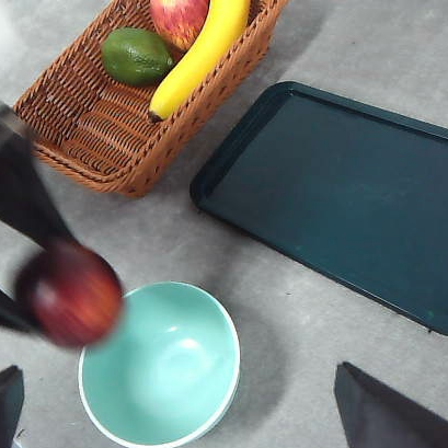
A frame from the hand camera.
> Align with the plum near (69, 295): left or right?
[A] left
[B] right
A
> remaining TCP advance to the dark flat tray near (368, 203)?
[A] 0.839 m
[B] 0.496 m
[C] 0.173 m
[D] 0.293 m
D
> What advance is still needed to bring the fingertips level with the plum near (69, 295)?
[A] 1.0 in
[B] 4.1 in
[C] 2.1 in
B
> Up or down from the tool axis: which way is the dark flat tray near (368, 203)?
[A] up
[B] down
B
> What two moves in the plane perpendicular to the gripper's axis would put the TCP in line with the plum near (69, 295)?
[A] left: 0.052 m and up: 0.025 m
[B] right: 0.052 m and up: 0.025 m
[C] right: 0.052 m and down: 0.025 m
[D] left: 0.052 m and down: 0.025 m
D
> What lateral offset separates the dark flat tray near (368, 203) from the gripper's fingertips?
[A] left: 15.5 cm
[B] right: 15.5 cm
B
